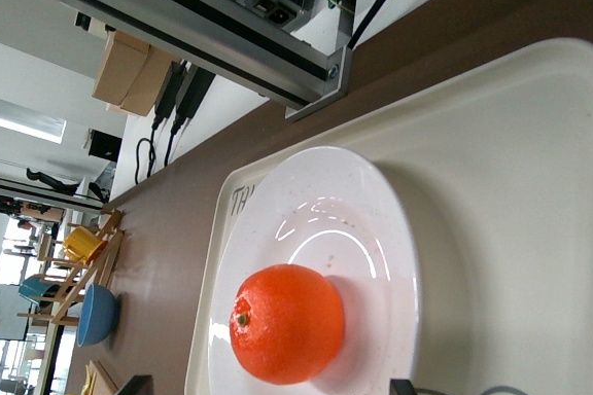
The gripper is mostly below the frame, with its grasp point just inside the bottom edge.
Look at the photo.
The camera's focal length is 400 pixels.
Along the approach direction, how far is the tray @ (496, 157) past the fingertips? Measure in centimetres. 4.4 cm along the approach axis.
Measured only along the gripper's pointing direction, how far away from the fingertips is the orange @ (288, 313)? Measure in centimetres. It's 6.2 cm.
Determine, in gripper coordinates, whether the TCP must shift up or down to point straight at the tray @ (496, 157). Shift up.
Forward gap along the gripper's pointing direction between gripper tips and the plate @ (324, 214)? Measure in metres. That'd be 0.138 m.
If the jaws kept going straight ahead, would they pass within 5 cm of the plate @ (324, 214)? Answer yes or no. no
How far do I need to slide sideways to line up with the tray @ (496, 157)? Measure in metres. Approximately 0.109 m to the right.
